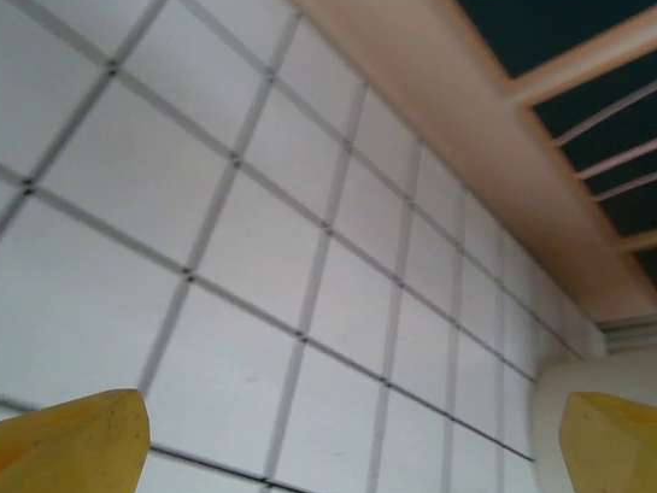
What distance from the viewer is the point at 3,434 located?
2.93 inches

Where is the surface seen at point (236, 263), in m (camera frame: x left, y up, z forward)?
(0.063, -0.012, 0.335)

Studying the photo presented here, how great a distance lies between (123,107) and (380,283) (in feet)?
0.839

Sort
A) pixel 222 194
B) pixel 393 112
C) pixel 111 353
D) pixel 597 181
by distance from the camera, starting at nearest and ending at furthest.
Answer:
pixel 111 353 < pixel 222 194 < pixel 393 112 < pixel 597 181

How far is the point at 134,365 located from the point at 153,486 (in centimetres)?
6.4

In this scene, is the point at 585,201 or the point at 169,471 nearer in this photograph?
the point at 169,471

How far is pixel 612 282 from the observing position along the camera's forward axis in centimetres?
80.6

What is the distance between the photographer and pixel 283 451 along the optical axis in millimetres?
320

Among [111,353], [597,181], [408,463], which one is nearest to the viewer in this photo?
[111,353]

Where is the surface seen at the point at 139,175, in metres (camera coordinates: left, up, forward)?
(0.118, 0.044, 0.300)

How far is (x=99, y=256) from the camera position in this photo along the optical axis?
0.886 feet

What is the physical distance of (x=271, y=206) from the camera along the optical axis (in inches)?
14.66

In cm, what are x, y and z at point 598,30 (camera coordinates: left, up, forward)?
(-27.0, 21.6, 45.9)

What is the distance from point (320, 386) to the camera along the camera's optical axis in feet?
1.172

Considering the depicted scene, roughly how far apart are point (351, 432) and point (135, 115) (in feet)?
0.898

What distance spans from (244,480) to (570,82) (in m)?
0.506

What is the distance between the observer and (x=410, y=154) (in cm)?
54.6

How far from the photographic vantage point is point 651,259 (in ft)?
2.419

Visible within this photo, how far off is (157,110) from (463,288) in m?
0.382

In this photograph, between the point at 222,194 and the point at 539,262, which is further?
the point at 539,262

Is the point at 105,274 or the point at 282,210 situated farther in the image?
the point at 282,210

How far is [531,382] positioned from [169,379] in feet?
1.623

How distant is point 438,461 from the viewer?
43.2 cm
